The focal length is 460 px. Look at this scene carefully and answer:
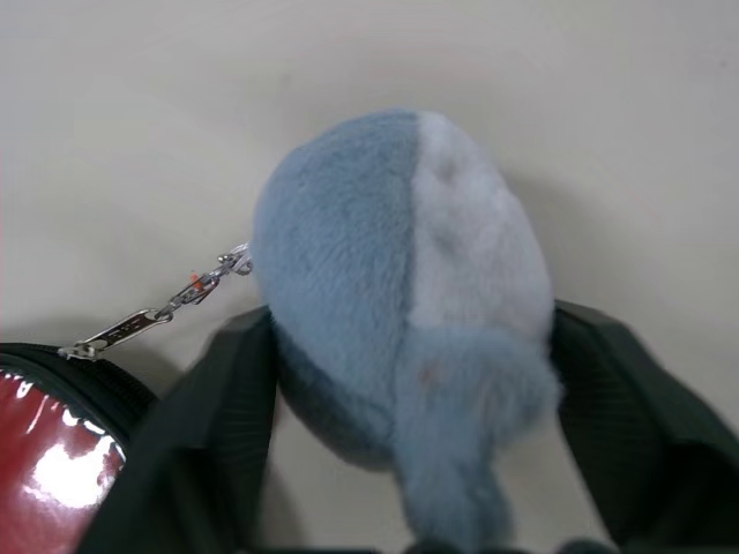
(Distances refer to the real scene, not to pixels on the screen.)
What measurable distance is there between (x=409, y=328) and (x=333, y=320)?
0.044ft

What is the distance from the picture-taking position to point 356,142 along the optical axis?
0.09 meters

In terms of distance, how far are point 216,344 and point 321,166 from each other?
0.04 m

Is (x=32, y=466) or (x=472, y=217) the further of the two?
(x=32, y=466)

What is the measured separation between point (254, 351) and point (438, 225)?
0.04 meters

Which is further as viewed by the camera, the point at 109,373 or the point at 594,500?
the point at 109,373

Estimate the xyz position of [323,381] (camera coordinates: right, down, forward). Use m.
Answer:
(-0.007, 0.018, 0.079)

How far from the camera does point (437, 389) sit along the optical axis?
0.216ft

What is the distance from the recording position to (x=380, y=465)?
0.08m

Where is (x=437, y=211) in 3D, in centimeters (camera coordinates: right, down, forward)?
(1.3, -1.2, 8.0)

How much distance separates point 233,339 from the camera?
0.249 ft

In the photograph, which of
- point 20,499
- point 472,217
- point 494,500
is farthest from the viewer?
point 20,499

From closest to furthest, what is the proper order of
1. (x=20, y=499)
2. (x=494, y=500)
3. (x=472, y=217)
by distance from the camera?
(x=494, y=500) < (x=472, y=217) < (x=20, y=499)

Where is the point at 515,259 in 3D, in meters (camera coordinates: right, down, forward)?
(0.028, -0.003, 0.083)

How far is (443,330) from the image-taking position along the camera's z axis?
71 mm

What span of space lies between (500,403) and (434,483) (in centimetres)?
1.4

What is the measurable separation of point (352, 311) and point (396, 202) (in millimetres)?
21

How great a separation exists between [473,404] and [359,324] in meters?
0.02

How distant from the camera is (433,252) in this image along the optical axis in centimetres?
7.7

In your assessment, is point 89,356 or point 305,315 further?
point 89,356

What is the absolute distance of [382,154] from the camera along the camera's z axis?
8.6 cm

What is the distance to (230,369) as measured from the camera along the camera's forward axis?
69 millimetres

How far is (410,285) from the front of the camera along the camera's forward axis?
7.4 centimetres
